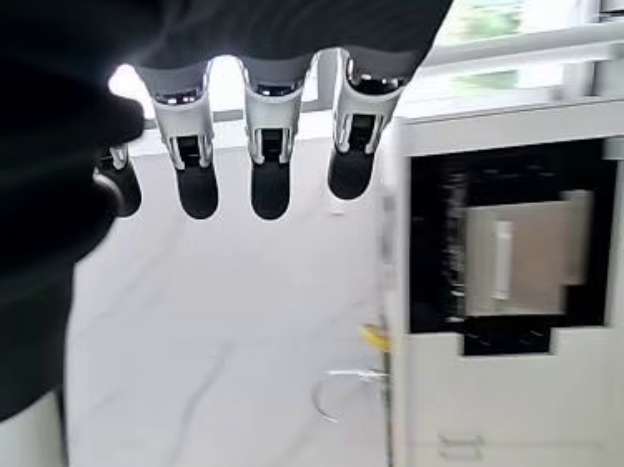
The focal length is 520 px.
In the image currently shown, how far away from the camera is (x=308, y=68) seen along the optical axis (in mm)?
119

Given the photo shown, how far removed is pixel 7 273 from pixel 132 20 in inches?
1.06

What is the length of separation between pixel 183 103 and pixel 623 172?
4.685 ft

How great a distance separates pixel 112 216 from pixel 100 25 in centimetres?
2.0

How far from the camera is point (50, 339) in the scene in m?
0.056

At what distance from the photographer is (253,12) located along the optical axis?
0.067 meters

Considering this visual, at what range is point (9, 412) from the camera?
5.3cm

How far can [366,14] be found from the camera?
72mm

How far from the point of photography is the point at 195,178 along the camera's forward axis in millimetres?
189

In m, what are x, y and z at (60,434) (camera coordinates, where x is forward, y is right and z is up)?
(0.060, -0.031, -0.025)

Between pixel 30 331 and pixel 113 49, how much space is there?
0.100 feet

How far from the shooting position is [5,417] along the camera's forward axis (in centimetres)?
5.3

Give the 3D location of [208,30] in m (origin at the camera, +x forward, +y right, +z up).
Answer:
(0.069, -0.013, 0.026)

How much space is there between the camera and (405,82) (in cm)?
13.5

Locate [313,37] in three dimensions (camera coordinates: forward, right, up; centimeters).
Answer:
(7.3, 0.0, 2.6)

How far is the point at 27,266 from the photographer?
0.047 metres

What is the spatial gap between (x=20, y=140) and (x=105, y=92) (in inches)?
0.45
